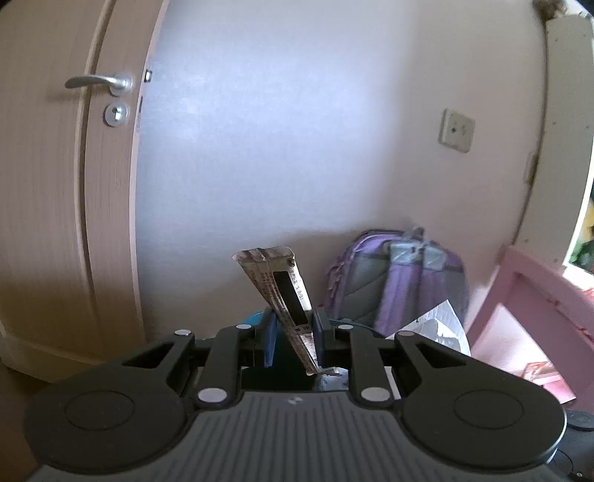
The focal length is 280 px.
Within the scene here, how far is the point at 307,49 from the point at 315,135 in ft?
0.633

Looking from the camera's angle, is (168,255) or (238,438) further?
(168,255)

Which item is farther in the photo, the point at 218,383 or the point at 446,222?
the point at 446,222

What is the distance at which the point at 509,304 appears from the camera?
568 millimetres

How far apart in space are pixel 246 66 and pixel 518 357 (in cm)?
130.3

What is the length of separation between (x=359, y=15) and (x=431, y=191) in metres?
0.430

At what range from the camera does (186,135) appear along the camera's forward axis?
0.537 metres

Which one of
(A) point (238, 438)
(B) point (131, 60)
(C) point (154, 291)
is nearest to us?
(A) point (238, 438)

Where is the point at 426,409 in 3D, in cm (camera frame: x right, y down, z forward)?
(3.1, 3.7, 5.2)

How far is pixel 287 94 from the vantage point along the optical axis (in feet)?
1.658

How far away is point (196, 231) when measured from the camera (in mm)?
621

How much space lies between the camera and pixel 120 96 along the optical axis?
1.297 feet

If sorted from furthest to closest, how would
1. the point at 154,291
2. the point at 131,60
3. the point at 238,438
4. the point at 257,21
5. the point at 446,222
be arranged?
the point at 154,291, the point at 446,222, the point at 257,21, the point at 131,60, the point at 238,438

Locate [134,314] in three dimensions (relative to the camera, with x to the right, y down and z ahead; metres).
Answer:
(-0.400, 0.161, 0.600)

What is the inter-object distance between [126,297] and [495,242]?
0.942 m

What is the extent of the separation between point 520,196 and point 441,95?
346 mm

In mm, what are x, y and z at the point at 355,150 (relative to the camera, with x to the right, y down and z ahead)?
(124, -207, 546)

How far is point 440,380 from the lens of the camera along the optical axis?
62 mm

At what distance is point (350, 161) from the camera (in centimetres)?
55.5

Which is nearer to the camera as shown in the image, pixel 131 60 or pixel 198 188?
pixel 131 60

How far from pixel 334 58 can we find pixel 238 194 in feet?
1.176

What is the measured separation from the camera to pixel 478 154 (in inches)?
20.78

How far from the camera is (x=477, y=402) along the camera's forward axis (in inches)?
1.96
